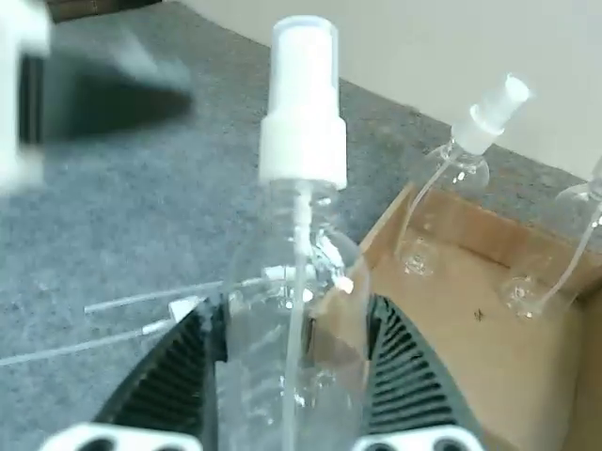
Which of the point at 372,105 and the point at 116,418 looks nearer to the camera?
the point at 116,418

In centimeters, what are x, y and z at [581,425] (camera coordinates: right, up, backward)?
(13.8, -10.2, -21.7)

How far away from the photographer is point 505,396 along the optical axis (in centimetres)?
24.4

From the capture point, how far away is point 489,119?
0.719 feet

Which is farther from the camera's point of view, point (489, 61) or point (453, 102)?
point (453, 102)

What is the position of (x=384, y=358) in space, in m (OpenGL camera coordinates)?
(0.016, -0.030, -0.095)

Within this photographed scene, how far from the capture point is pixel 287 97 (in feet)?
0.343

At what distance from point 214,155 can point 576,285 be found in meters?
0.302

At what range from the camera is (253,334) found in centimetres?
10.6

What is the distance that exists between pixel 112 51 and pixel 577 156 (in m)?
0.523

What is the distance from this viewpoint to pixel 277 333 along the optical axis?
0.105 meters

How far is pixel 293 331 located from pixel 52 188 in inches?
12.20

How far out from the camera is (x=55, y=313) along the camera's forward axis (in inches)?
10.12

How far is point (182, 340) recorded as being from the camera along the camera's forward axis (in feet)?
0.314

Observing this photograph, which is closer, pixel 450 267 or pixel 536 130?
pixel 450 267

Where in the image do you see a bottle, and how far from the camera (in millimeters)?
(282,272), 106 millimeters

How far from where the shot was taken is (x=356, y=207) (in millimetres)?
350

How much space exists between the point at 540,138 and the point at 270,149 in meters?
0.391
